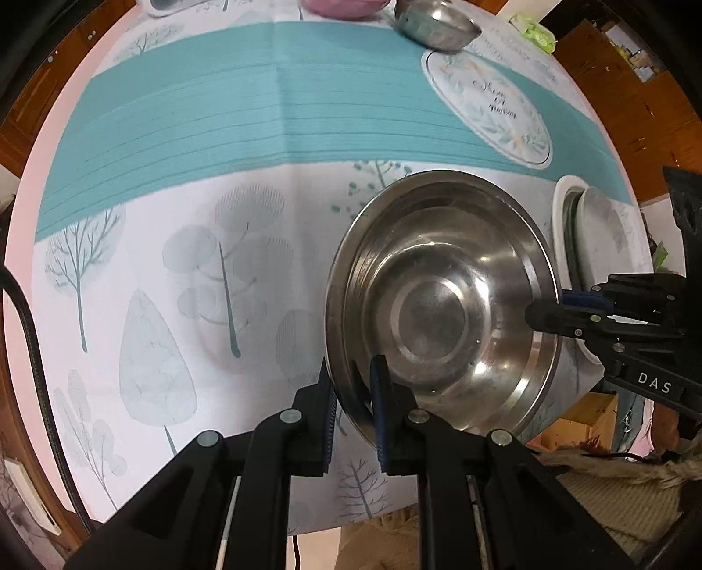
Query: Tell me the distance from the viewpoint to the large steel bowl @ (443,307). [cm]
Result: 16.4cm.
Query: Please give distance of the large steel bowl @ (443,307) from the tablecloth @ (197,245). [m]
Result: 0.157m.
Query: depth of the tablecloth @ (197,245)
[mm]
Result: 141mm.
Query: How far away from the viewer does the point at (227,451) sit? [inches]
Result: 2.6in.
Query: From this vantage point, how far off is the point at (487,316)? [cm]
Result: 16.5cm.
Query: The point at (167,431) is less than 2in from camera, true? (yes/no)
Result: No.
